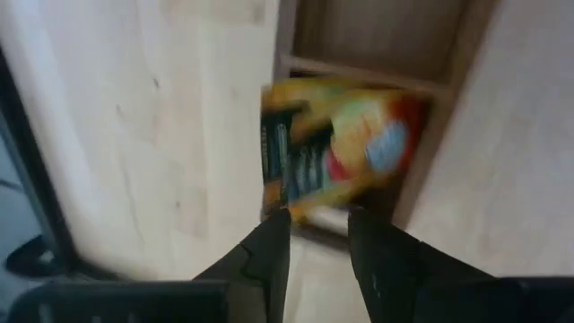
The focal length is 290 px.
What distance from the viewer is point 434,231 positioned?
0.19 m

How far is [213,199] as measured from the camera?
24.9 cm

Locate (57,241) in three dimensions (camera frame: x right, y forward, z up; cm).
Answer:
(-28.4, 35.3, -9.5)

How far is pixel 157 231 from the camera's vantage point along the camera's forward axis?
0.977ft

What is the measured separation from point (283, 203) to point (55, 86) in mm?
254

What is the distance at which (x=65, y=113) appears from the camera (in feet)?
0.86

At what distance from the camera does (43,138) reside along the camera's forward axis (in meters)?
0.29

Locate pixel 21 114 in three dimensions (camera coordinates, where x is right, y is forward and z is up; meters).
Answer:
(-0.260, 0.279, 0.048)

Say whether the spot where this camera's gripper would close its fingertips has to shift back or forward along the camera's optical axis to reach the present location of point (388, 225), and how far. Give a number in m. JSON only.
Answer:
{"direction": "back", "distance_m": 0.024}

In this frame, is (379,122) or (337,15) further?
(337,15)

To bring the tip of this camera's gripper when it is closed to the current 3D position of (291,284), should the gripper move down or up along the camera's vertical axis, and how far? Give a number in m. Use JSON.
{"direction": "down", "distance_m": 0.091}

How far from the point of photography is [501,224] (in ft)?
0.57

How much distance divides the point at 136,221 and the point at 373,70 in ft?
0.91

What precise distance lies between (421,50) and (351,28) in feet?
0.12

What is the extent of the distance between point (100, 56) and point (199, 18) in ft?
0.32

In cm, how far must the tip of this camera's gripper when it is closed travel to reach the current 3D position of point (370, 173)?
2.9

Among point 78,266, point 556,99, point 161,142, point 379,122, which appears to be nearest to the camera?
point 379,122

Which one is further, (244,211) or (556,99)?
(244,211)

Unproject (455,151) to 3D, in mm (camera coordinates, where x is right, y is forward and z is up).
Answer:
(94, 164, 7)

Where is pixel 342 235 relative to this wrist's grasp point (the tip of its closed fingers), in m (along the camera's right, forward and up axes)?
(0.016, 0.037, -0.017)

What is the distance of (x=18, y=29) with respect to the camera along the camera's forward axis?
9.27 inches

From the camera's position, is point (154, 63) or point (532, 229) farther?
point (154, 63)

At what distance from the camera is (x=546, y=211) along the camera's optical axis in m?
0.16

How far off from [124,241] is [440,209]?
32.6 centimetres

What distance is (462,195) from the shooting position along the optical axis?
0.17 meters

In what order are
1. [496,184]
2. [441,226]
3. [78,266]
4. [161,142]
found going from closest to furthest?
[496,184], [441,226], [161,142], [78,266]

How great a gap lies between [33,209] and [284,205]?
359 millimetres
